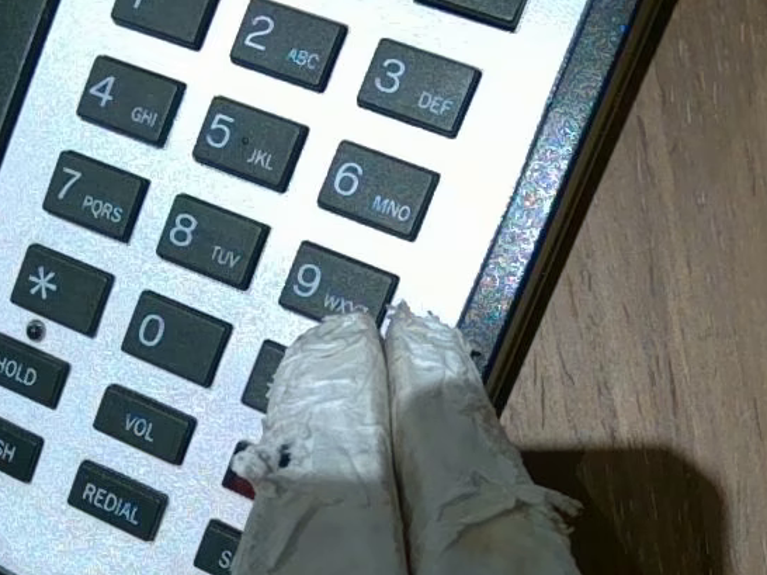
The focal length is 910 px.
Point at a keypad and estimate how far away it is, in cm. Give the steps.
Pixel: (290, 42)
Edge pixels: (240, 28), (335, 59)
Apparent size = sqrt((335 - 240)^2 + (59 - 28)^2) = 100 px
True size ≈ 1.4 cm
Distance = focal length * true size / apparent size = 910 * 1.4 / 100 = 12.7 cm
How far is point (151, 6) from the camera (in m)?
0.13
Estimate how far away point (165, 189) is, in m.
0.13
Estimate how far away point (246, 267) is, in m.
0.12
